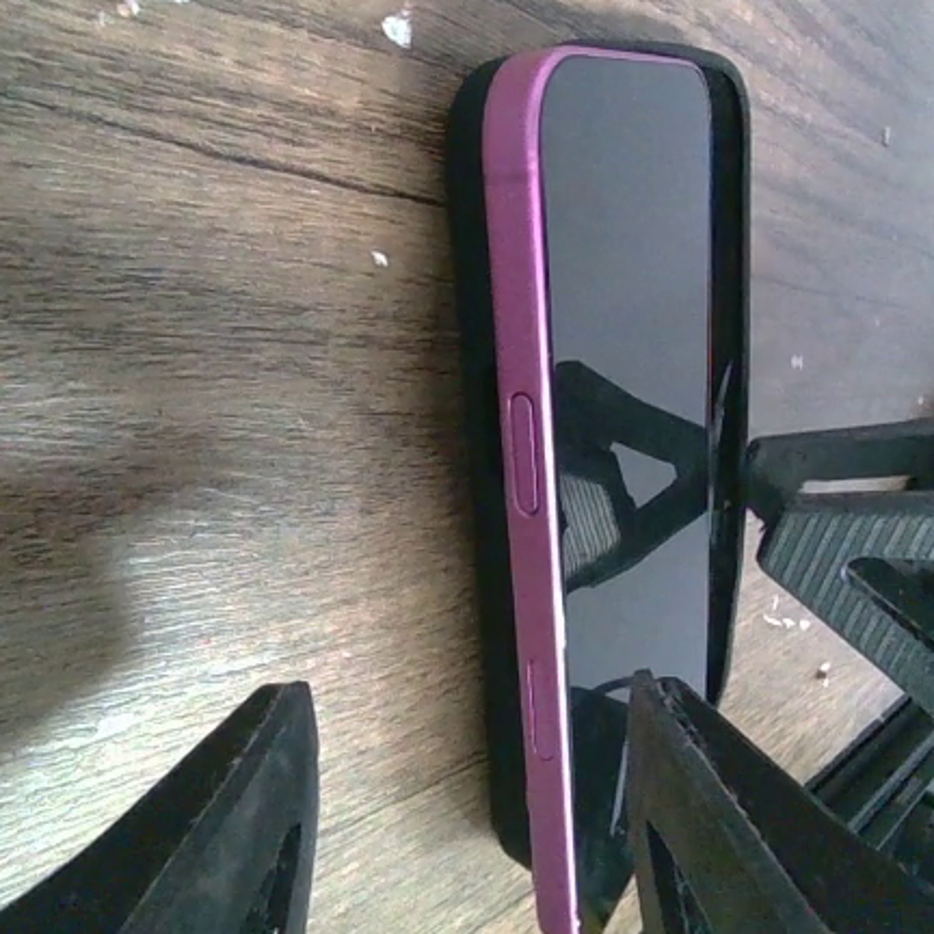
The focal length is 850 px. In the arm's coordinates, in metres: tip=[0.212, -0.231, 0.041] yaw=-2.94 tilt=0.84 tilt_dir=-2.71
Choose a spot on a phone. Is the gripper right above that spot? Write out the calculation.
Phone: pixel (595, 154)
Going straight down, the gripper lands at: (286, 628)
Error right in the picture ≈ 0.050 m
Error up in the picture ≈ 0.063 m
Picture right, in the arm's axes = (cos(yaw), sin(yaw)) = (cos(-2.94), sin(-2.94)) = (-0.980, -0.200)
Picture up, in the arm's axes = (-sin(yaw), cos(yaw)) = (0.200, -0.980)
Move = error right * picture right + error up * picture up = 0.050 * (-0.980, -0.200) + 0.063 * (0.200, -0.980) = (-0.036, -0.072) m
Target = tip + move = (0.212, -0.231) + (-0.036, -0.072) = (0.176, -0.303) m
Distance to move = sqrt((-0.036)^2 + (-0.072)^2) = 0.080 m
Lined up (within 0.02 m)? 0.080 >= 0.02, so no
